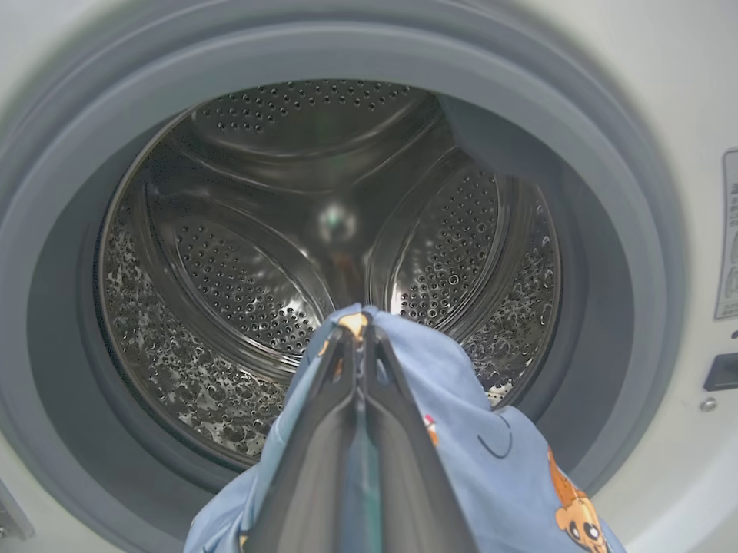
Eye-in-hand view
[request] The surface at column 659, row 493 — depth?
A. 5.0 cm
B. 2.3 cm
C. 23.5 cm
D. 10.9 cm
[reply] C.
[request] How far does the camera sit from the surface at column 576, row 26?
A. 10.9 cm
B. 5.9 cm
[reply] A.
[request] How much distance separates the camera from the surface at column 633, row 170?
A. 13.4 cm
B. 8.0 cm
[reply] A.
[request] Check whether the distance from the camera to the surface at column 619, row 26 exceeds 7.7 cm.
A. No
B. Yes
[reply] B.
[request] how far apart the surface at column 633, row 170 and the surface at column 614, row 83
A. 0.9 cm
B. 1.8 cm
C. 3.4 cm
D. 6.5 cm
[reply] C.
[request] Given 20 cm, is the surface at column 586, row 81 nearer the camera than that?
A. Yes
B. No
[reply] A.
